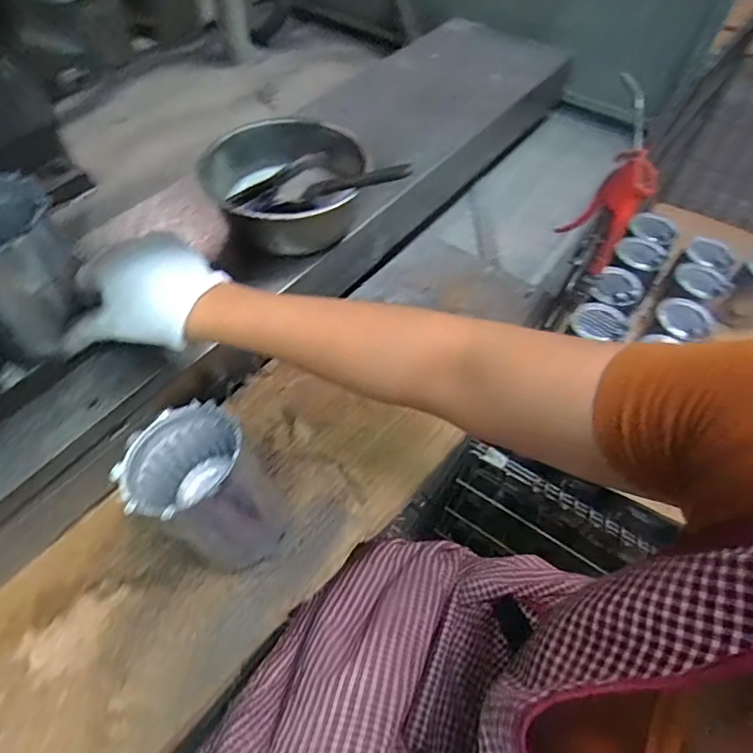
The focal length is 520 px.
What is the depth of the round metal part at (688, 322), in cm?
80.2
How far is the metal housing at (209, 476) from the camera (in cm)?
43.0
